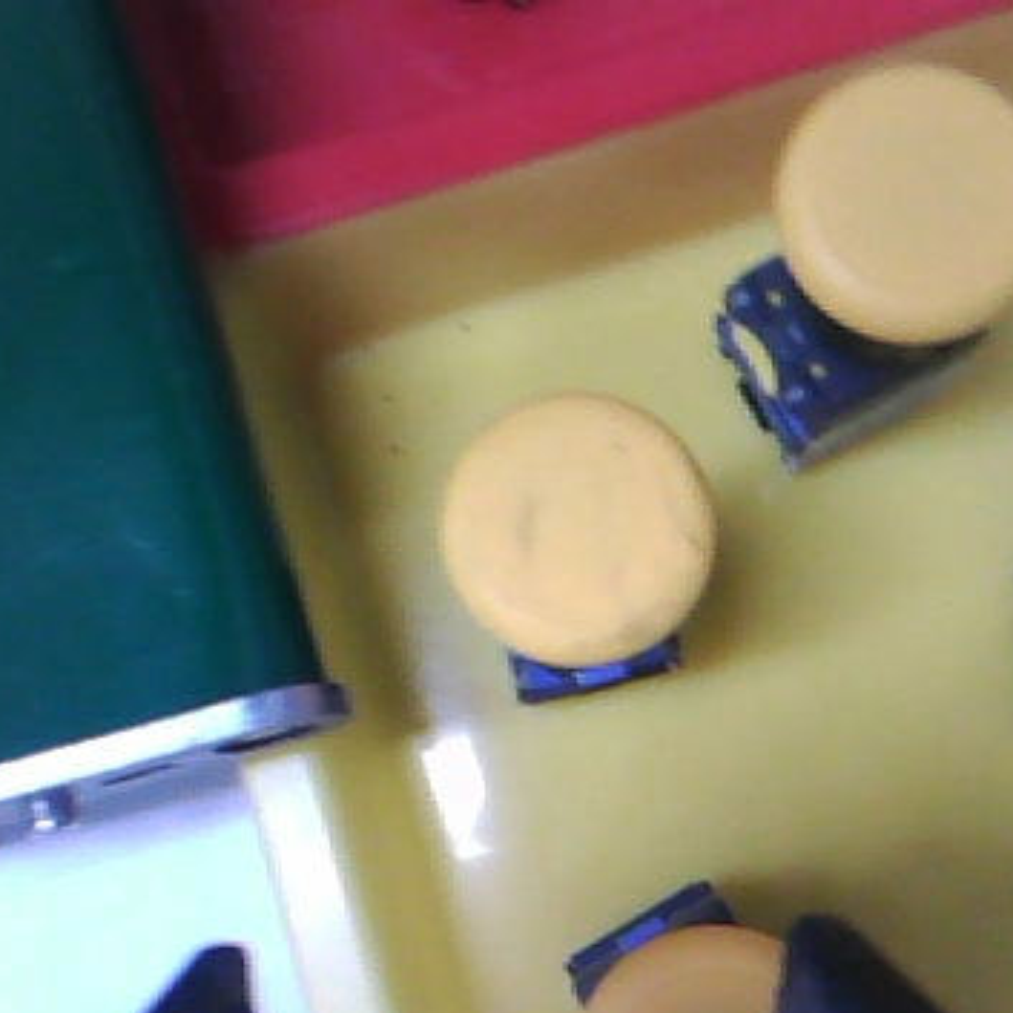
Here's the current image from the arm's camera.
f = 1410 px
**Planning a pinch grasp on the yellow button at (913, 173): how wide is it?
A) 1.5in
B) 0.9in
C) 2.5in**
A)

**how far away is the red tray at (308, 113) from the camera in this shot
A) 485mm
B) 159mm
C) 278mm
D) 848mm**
C)

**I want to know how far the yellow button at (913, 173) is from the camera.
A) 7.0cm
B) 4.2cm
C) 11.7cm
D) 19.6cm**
D)

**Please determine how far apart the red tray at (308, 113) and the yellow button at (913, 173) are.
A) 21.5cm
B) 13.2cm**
B)

